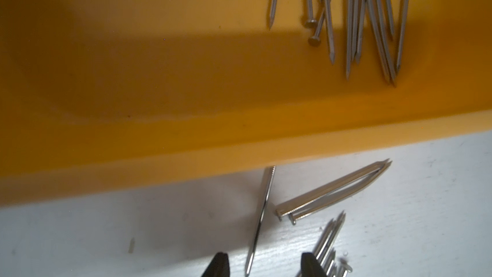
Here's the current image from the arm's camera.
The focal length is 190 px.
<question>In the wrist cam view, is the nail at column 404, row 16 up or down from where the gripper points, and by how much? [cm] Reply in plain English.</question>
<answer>It's 10.2 centimetres up.</answer>
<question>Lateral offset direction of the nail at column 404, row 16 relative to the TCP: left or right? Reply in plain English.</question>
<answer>Easy: right.</answer>
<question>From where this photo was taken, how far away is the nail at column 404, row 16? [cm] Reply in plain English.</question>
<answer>11.3 centimetres.</answer>
